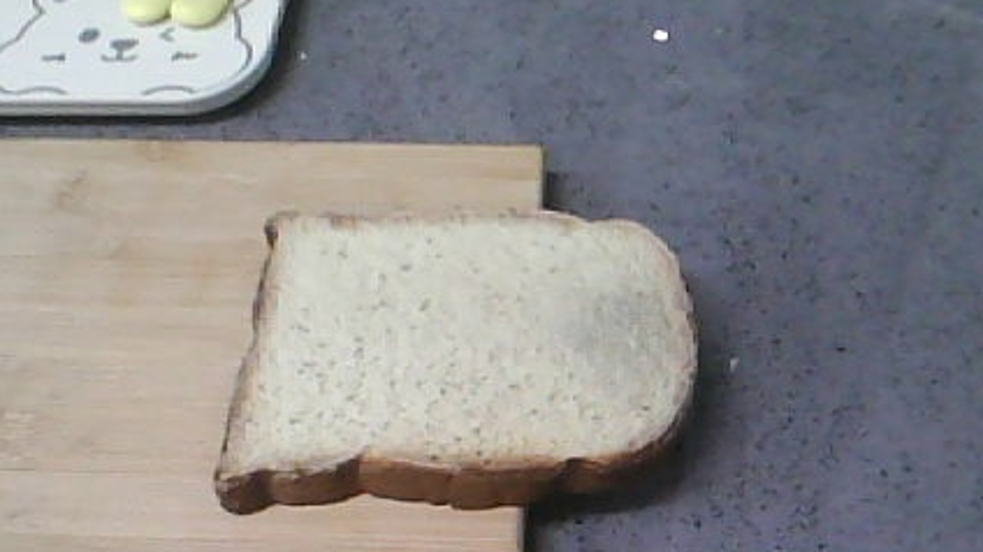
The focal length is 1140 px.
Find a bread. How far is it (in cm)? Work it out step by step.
Location: (457, 358)
Endpoints: (243, 363), (695, 359)
Size in pixels = √((695 − 243)² + (363 − 359)²) = 452 px
True size ≈ 13.6 cm
Distance = focal length × true size / size in pixels = 1140 × 13.6 / 452 = 34.3 cm
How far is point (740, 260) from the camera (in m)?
0.40
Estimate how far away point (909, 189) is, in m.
0.42
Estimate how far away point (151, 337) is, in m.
0.38
